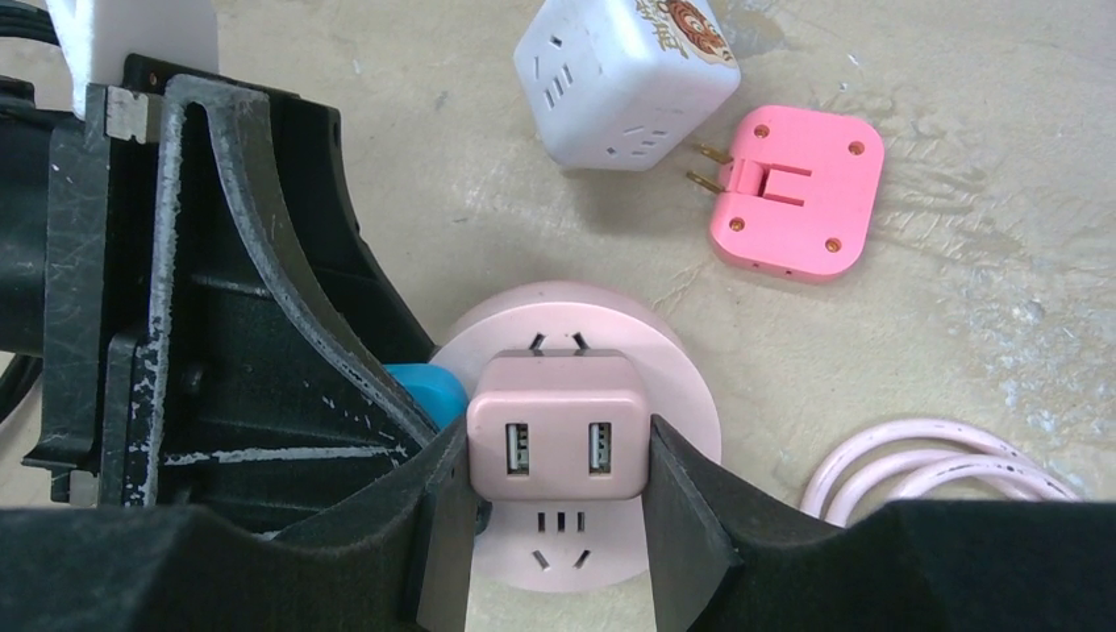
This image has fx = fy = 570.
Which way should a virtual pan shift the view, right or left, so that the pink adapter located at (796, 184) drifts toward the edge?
Left.
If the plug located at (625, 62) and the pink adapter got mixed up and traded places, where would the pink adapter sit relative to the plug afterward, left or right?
Left.
